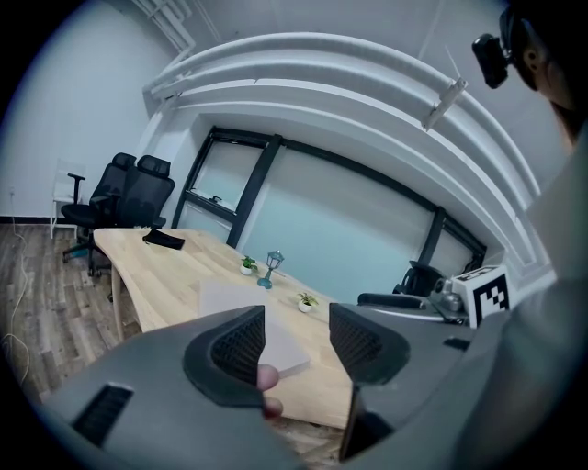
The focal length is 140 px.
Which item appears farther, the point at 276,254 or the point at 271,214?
the point at 271,214

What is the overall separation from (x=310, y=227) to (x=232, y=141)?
123.3cm

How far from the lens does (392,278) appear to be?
3.433 feet

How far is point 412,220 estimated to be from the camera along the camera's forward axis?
39.66 inches

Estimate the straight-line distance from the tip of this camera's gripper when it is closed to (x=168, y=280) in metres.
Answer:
0.507

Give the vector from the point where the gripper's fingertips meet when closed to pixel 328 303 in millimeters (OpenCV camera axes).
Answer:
(180, 333, 609)

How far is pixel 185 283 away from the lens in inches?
15.49

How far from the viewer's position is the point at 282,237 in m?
1.230

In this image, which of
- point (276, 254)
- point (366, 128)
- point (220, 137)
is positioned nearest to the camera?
point (276, 254)

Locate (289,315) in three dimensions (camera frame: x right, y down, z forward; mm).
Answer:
(-20, 316, 497)

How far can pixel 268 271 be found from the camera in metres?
0.635

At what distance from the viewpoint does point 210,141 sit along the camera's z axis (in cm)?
131.7

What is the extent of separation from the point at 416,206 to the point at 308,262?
1113 mm

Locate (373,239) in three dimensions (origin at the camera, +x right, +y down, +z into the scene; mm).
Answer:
(665, 37, 1081)

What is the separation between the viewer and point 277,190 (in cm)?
123.3

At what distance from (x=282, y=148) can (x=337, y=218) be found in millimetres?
864

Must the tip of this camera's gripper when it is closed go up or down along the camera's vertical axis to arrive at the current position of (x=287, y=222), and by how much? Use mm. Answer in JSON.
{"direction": "up", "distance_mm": 162}

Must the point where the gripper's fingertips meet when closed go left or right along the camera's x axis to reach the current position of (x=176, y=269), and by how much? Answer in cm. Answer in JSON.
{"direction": "left", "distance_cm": 46.2}

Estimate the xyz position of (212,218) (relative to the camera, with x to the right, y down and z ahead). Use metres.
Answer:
(-0.881, -0.181, 1.350)

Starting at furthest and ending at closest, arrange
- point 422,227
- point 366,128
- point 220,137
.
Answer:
point 220,137, point 422,227, point 366,128

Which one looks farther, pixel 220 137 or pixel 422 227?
pixel 220 137

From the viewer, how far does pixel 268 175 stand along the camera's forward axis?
4.092 feet

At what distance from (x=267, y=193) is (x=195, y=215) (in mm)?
933

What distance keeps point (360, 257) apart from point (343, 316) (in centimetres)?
115.7

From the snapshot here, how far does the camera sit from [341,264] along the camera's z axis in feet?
3.725

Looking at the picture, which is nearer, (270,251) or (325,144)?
(325,144)

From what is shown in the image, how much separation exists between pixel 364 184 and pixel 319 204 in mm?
437
